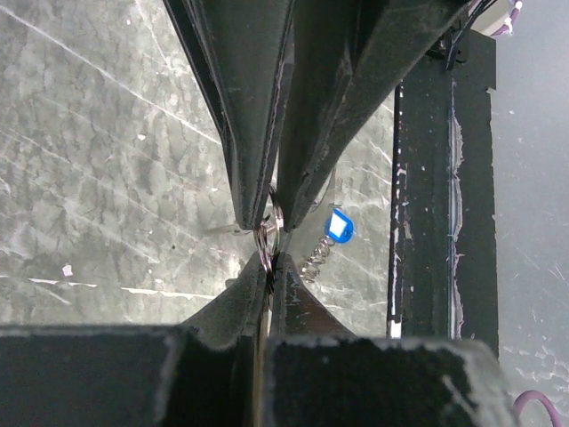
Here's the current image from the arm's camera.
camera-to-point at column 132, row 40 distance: 312 mm
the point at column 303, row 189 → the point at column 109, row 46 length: 274 mm
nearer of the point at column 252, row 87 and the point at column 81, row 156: the point at column 252, row 87
